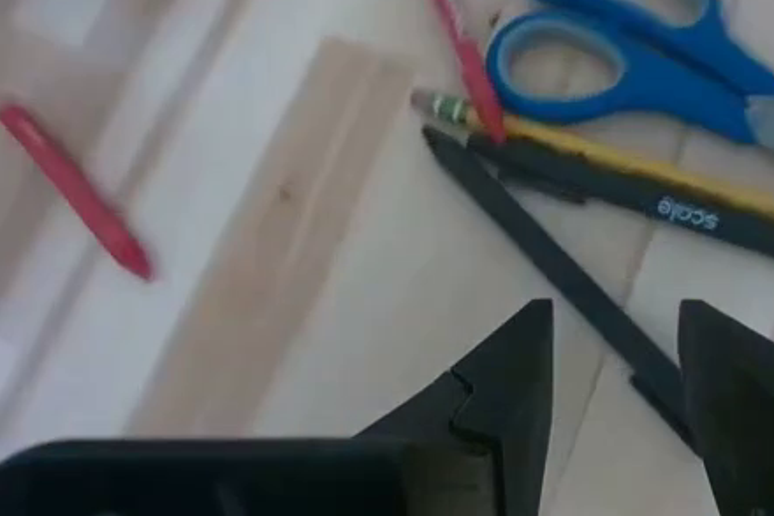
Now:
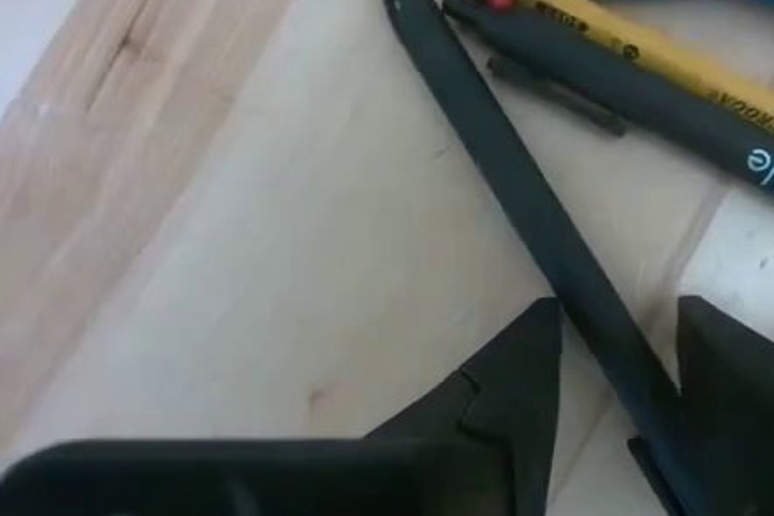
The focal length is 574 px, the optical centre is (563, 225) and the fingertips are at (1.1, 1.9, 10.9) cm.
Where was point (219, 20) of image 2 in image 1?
[333, 176]
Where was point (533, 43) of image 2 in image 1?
[523, 158]
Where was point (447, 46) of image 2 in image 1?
[474, 168]
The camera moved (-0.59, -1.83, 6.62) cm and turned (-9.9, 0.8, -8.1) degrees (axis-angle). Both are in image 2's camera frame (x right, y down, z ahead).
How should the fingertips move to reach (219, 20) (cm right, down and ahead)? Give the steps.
In image 1: (333, 176)
Lens distortion: small
With the camera's turn undone = (333, 176) rotated by (9.9, -0.8, 8.1) degrees = (332, 39)
Parallax in x = 332 - 219 = 113 px
Pixels from centre = 332 - 563 = -231 px
Depth = (focal length × move right - pixels from centre × move ahead) / parallax = (574 × (-0.59) - (-231) × 6.62) / 113 = (-338.66 - (-1529.22)) / 113 = 1190.56 / 113 = 10.5 cm
Right of the camera = (x - centre x) × depth / focal length = (219 - 563) × 10.5 / 574 = -6.3 cm
Down from the camera = (y - centre y) × depth / focal length = (20 - 225) × 10.5 / 574 = -3.8 cm
From the fingertips = (right, down, depth) - fingertips = (-6.3, -3.8, 10.5) - (1.1, 1.9, 10.9) = (-7.4, -5.7, -0.4) cm
If I closed now, would that point be between the fingertips? no
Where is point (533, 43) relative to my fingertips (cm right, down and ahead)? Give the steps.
In image 1: (523, 158)
Lens distortion: small
With the camera's turn undone = (523, 158) rotated by (9.9, -0.8, 8.1) degrees = (531, 49)
Parallax in y = 49 - 43 = 6 px, too small to triangulate
Depth by eye ≈ 9.6 cm
Right of the camera = (x - centre x) × depth / focal length = (533 - 563) × 9.6 / 574 = -0.5 cm
Down from the camera = (y - centre y) × depth / focal length = (43 - 225) × 9.6 / 574 = -3.0 cm
From the fingertips = (right, down, depth) - fingertips = (-0.5, -3.0, 9.6) - (1.1, 1.9, 10.9) = (-1.6, -4.9, -1.3) cm
If I closed now, would that point be between the fingertips? no
